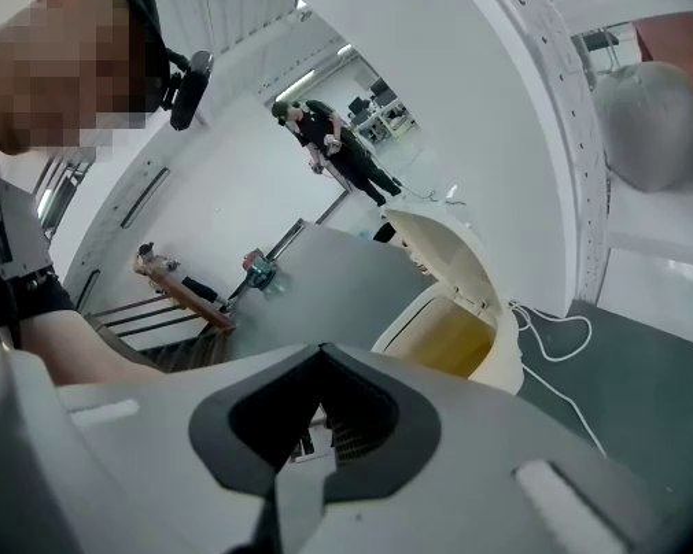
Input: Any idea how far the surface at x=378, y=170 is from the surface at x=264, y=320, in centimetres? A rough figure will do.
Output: 198 centimetres.
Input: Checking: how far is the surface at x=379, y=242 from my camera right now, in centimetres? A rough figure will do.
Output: 153 centimetres.
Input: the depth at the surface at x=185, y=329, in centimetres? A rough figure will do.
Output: 297 centimetres.
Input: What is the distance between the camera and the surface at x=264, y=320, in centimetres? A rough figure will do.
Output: 214 centimetres.
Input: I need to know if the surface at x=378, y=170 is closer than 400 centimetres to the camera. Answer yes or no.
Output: Yes.
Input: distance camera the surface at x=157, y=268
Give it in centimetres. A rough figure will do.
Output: 229 centimetres.
